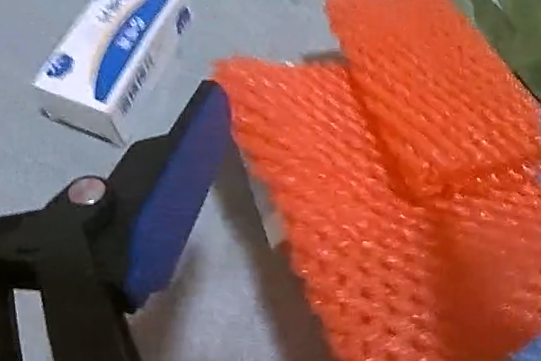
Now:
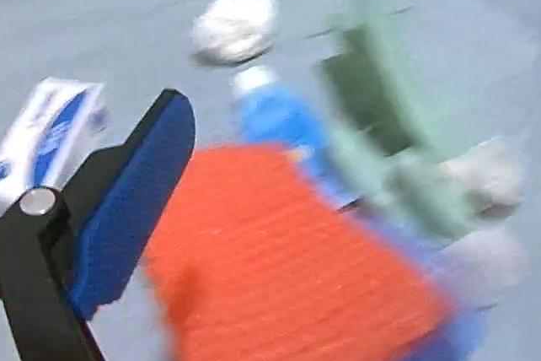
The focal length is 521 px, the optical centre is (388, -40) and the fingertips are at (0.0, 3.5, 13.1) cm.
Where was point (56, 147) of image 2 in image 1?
[131, 45]
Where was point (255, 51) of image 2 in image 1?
out of view
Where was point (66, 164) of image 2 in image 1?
[142, 65]
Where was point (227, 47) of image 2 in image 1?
out of view
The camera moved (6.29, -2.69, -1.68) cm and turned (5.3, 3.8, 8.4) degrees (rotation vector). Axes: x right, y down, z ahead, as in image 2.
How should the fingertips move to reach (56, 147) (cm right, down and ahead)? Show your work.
In image 1: (131, 45)
Lens distortion: too large to triangulate
Depth by eye ≈ 26.0 cm
Right of the camera ≈ -20.7 cm
Down from the camera ≈ 11.6 cm
From the fingertips = (right, down, depth) − fingertips = (-20.7, 11.6, 26.0) − (0.0, 3.5, 13.1) = (-20.7, 8.1, 12.9) cm
Would closing now pinch that exact spot? no
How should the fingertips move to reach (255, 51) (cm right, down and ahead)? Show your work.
In image 1: out of view, so can't triangulate
Depth by eye ≈ 37.5 cm
Right of the camera ≈ -9.9 cm
Down from the camera ≈ 6.8 cm
From the fingertips = (right, down, depth) − fingertips = (-9.9, 6.8, 37.5) − (0.0, 3.5, 13.1) = (-9.9, 3.3, 24.4) cm
Would closing now pinch that exact spot? no
